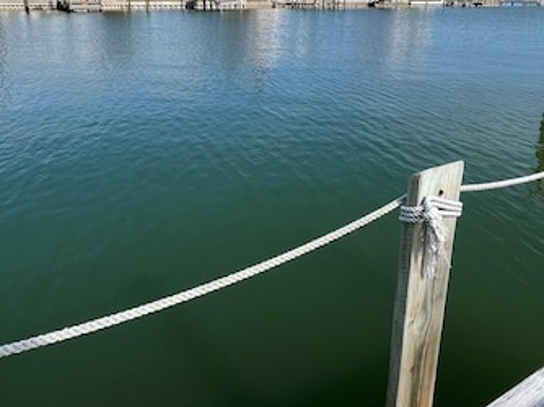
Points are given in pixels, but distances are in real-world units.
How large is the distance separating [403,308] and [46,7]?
2839 inches

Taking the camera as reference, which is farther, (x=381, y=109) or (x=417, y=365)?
(x=381, y=109)

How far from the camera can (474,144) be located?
12.2 m

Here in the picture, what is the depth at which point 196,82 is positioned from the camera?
2001 centimetres

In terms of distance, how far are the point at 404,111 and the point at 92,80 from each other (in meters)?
13.8

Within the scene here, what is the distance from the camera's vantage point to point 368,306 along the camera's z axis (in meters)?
6.51

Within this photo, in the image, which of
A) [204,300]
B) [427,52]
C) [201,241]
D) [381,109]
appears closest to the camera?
[204,300]

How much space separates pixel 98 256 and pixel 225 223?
2.20 metres

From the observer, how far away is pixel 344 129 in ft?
44.3

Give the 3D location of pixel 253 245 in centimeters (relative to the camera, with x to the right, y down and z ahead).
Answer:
(-30, 65, 794)

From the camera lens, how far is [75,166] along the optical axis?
10.9 m

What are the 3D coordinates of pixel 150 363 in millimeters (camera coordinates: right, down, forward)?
(-1415, 1835, 5793)

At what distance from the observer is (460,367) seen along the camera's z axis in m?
5.55

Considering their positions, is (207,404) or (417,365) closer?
(417,365)

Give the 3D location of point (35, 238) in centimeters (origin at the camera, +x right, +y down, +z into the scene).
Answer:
(-408, 53, 820)

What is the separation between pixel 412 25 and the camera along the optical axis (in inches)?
1960

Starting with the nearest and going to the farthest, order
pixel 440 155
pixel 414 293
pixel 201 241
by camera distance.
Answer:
1. pixel 414 293
2. pixel 201 241
3. pixel 440 155

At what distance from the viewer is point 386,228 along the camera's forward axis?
26.9 ft

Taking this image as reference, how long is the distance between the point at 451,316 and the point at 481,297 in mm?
698

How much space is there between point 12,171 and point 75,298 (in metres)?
5.33

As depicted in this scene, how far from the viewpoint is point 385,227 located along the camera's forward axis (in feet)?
27.1

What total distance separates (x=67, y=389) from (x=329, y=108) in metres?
12.5

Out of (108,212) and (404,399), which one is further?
(108,212)
